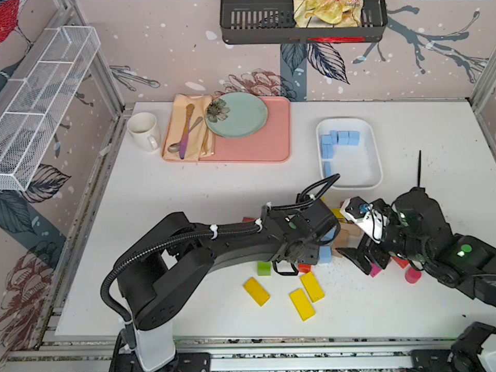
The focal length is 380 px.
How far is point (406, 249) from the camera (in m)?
0.660
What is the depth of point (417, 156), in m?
1.089
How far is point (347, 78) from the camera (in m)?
1.214
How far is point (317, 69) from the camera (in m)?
1.184
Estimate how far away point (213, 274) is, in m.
0.532
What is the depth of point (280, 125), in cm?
116.1
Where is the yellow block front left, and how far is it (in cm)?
(261, 297), 83.7 cm
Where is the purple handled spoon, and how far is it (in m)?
(183, 146), 1.106 m
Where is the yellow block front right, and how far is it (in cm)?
(316, 292), 84.3 cm
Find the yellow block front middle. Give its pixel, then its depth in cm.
(304, 308), 82.6 cm
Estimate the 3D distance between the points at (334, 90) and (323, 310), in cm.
67.9
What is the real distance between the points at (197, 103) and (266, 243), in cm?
72.8
